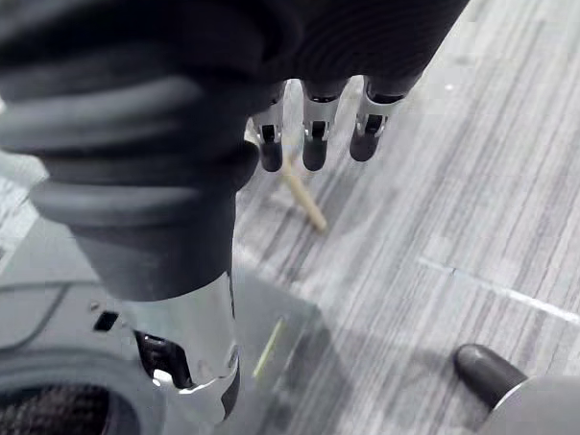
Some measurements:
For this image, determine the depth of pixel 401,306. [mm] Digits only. 524
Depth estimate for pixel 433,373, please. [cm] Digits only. 46.7
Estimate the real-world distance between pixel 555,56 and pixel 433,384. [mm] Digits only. 678
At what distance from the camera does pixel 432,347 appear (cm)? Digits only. 48.2
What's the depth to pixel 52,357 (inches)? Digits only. 7.7
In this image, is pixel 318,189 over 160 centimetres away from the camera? No.
